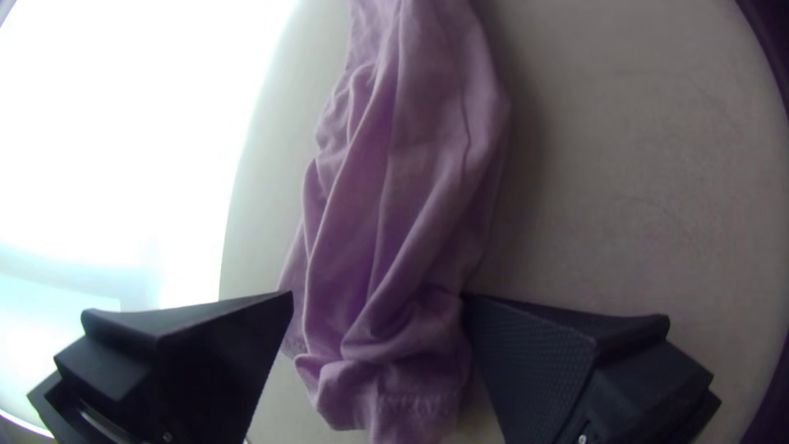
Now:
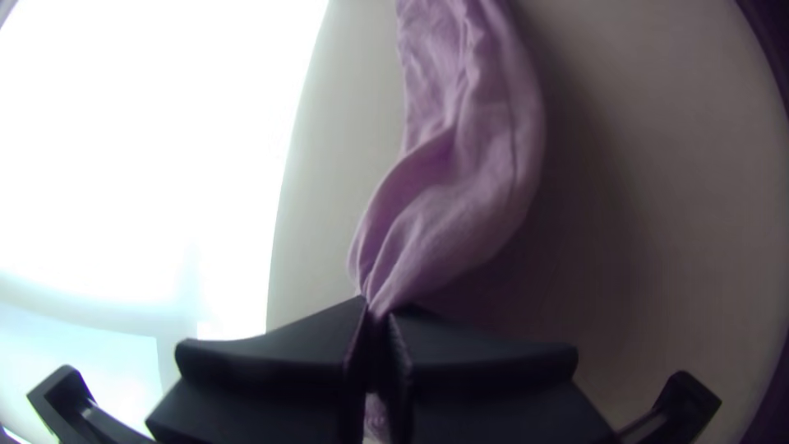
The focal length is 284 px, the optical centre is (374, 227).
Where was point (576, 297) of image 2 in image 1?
[493, 248]
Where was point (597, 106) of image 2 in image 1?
[534, 34]
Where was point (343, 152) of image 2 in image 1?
[290, 105]
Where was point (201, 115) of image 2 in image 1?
[173, 74]
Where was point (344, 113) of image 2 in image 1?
[298, 68]
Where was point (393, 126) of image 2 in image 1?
[333, 74]
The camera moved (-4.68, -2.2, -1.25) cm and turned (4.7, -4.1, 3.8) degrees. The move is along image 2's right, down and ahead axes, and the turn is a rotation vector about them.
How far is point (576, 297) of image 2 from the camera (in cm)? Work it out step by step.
Match in image 1: (493, 248)
Lens distortion: too large to triangulate
Depth by eye ~ 11.5 cm
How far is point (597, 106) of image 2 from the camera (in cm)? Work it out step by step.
Match in image 1: (534, 34)
Lens distortion: too large to triangulate
Depth by eye ~ 11.1 cm
